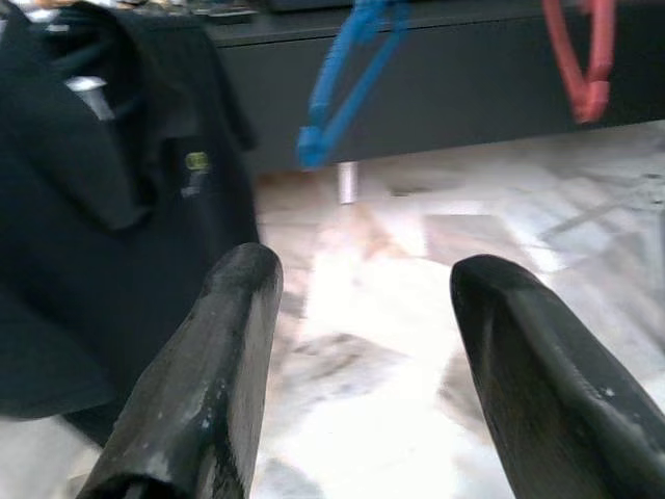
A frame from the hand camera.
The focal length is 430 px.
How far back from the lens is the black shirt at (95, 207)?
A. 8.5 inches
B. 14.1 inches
B.
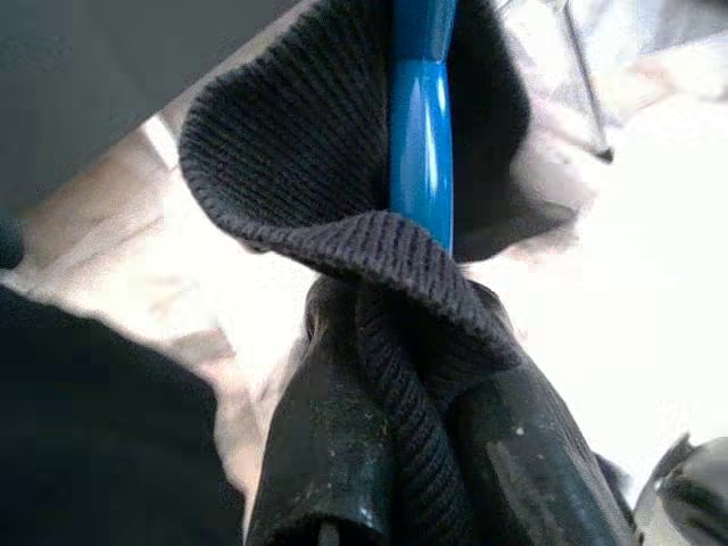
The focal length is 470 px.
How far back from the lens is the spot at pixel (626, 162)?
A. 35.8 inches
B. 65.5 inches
A.
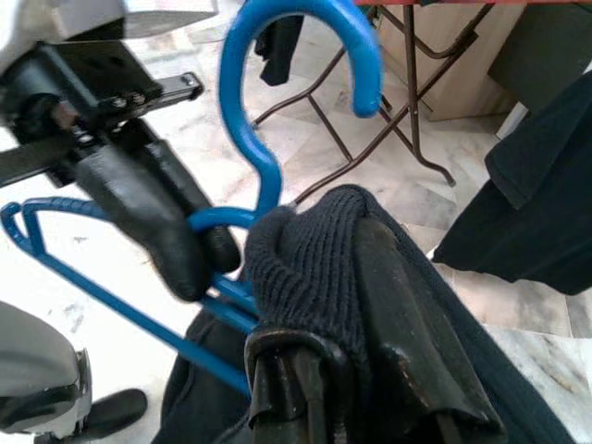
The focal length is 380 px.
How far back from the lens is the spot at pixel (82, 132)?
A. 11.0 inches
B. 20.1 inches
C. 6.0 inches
C.
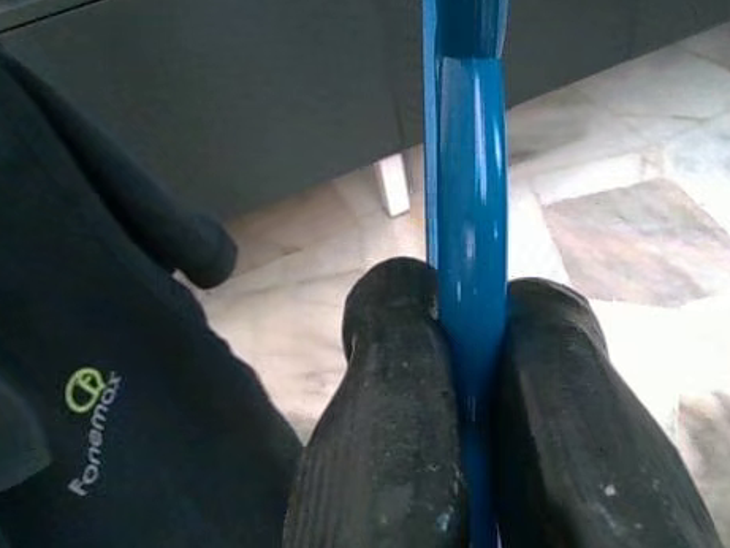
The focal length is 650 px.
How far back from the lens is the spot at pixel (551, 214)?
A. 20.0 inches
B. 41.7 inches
B.
